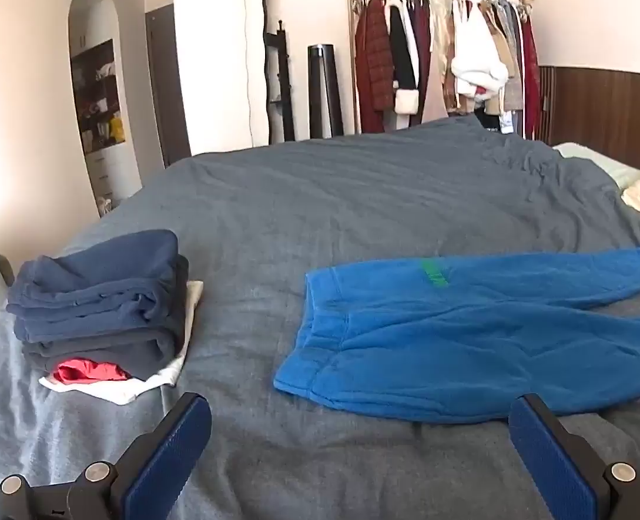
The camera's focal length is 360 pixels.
How far does the spot at (456, 28) lie from the point of view of this shot? Report lengths in centimeters.
Answer: 137.4 cm.
How far does the spot at (391, 103) lie from the point of view of this shot? Report lengths in centimeters.
Answer: 157.0 cm.
How far does the spot at (236, 507) lie from the point of view of this shot? Report lengths in centimeters.
Answer: 20.9 cm.
